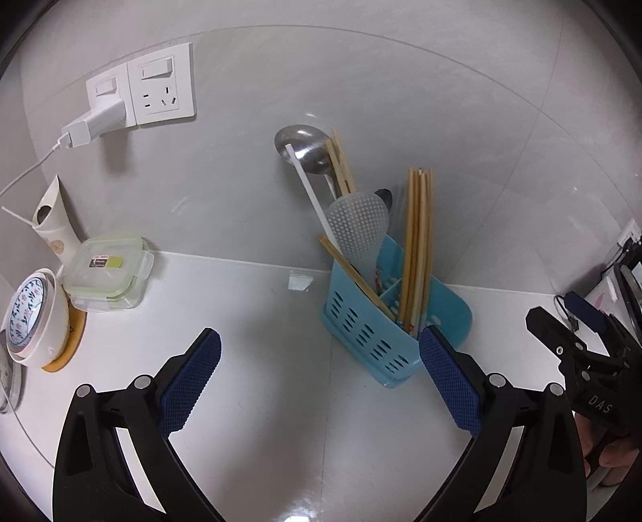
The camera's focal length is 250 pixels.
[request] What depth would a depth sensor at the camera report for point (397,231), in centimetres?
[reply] 32.8 centimeters
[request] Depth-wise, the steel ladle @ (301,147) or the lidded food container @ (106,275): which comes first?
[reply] The steel ladle
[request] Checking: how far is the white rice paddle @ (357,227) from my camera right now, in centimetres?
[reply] 22.9 centimeters
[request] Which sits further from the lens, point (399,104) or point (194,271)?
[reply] Point (194,271)
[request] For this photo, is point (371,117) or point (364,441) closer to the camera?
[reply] Point (371,117)
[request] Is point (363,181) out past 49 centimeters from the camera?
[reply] No
